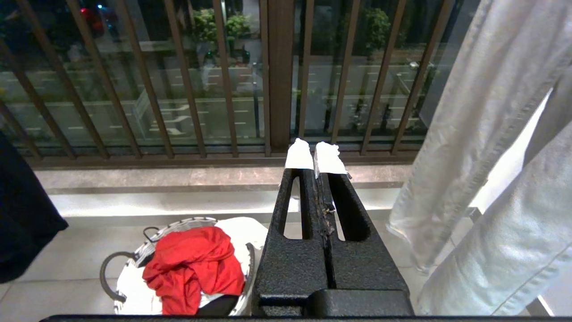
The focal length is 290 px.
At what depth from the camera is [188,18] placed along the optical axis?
0.80 m

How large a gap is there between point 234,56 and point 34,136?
33.32 inches

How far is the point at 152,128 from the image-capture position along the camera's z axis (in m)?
1.07

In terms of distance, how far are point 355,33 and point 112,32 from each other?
2.286 ft

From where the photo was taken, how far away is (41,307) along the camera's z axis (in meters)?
1.04

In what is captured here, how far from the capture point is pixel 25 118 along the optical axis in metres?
1.02

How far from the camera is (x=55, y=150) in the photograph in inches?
43.89

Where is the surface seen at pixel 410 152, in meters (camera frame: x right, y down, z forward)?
(0.484, -0.038, 1.129)

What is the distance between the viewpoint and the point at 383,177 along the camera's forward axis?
1116mm

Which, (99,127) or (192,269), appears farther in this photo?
(99,127)

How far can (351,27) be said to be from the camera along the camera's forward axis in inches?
31.51

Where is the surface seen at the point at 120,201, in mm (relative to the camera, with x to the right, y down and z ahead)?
(-686, 164, 1183)

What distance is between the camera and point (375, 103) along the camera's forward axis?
976 mm

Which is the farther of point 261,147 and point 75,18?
point 261,147

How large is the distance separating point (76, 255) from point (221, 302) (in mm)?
811

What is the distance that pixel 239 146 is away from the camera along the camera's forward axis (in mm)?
1139

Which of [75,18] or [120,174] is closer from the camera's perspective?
[75,18]

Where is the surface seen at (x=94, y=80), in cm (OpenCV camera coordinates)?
(-61.7, -26.2, 91.8)

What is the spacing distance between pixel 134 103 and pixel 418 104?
0.99m

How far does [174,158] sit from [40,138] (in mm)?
506

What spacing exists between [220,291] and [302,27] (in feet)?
2.42
